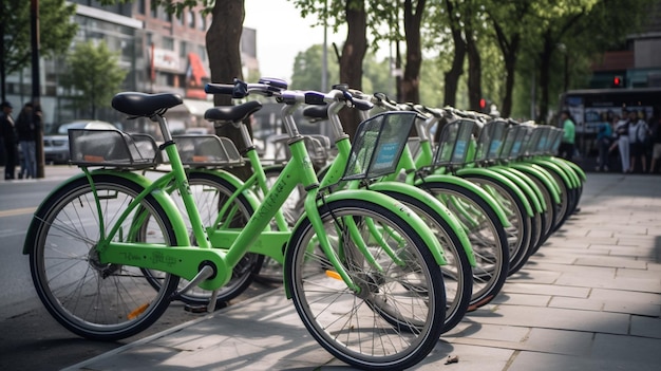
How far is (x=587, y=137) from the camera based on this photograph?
28375mm

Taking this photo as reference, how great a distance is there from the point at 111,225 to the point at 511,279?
3223 mm

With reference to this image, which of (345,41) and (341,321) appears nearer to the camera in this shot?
(341,321)

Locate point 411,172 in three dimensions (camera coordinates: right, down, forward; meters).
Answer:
(0.52, -0.08, 5.81)

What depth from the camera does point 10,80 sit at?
42.9 m

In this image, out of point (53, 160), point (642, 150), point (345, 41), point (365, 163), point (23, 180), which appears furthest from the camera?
point (53, 160)

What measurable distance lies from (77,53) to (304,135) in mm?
46152

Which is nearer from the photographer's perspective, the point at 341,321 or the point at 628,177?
the point at 341,321

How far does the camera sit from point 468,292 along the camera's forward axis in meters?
4.31

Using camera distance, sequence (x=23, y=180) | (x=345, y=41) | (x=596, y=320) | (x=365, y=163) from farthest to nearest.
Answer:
(x=23, y=180), (x=345, y=41), (x=596, y=320), (x=365, y=163)

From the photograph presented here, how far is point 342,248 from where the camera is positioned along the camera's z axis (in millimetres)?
4398

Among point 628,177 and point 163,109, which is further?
point 628,177

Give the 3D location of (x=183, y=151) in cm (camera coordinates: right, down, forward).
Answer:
(-96, -22, 583)

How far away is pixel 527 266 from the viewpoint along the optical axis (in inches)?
298

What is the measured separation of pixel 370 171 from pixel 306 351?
1.01 meters

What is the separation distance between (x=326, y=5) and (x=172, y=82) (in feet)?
183

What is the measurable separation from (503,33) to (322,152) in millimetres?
24259

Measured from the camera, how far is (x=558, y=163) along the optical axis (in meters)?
10.2

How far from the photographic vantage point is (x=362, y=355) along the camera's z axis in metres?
4.19

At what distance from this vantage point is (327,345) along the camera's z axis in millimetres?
4293

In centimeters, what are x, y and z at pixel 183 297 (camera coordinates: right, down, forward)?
(-93, 71, 567)

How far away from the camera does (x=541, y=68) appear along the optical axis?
118ft

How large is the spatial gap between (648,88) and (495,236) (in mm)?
24838
